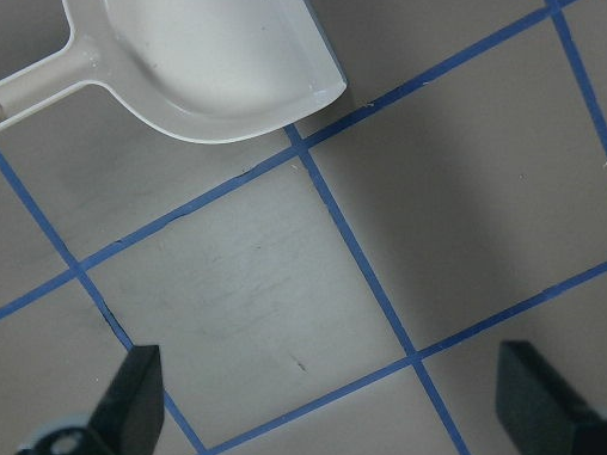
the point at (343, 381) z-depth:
55.8 centimetres
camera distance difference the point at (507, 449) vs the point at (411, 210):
7.8 centimetres
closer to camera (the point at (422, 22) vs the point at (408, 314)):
The point at (422, 22)
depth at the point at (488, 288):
53.2 centimetres
